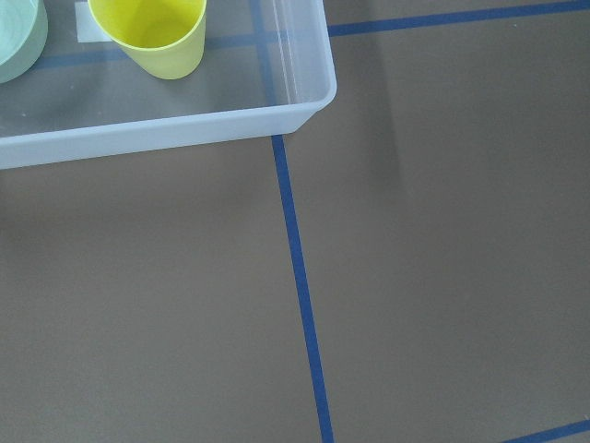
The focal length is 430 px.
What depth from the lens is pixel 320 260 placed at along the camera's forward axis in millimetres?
370

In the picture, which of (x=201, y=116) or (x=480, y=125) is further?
(x=480, y=125)

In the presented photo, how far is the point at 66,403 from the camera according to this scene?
339 mm

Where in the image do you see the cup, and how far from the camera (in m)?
(152, 31), 0.359 m

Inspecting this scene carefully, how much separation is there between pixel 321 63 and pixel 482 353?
288 millimetres

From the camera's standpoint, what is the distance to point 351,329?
37.1 centimetres

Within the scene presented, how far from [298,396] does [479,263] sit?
200 millimetres

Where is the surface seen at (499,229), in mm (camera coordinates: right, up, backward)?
(186, -5, -392)

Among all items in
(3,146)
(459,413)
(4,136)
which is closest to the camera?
(3,146)

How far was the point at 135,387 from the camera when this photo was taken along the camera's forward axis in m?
0.35

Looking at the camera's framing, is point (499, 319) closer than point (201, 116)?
No

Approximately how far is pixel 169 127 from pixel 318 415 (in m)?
0.26

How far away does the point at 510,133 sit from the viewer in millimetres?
398

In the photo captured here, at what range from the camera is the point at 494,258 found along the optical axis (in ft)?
1.28

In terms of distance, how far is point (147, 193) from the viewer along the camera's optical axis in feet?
1.16

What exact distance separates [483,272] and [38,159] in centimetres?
38.1

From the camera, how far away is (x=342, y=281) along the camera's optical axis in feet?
1.22

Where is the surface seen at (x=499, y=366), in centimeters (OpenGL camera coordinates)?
(18.4, -12.9, -38.7)
